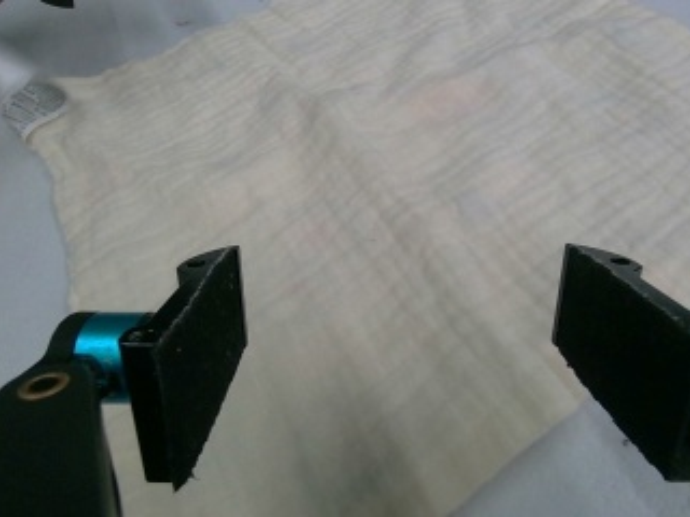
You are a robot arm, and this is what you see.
Operator: Estimate how far the spot at pixel (46, 390) lies from the spot at pixel (406, 472) in the physical scene. A rough figure will do.
Robot: distance from the spot at pixel (406, 472) to the spot at pixel (46, 390) is roughly 4 in
Operator: Which is closer to where the photo was taken from, the small label at (33, 104) or the spot at pixel (294, 369)?
Robot: Between the spot at pixel (294, 369) and the small label at (33, 104), the nearer to the camera turns out to be the spot at pixel (294, 369).
Operator: What's the distance from my viewpoint to the spot at pixel (9, 39)? A rough figure will do.
Robot: The camera sees the spot at pixel (9, 39) at a depth of 14 in.
Operator: Tell me if the spot at pixel (46, 390) is nearer to the camera than 1.5 in. Yes or no?
Robot: No.
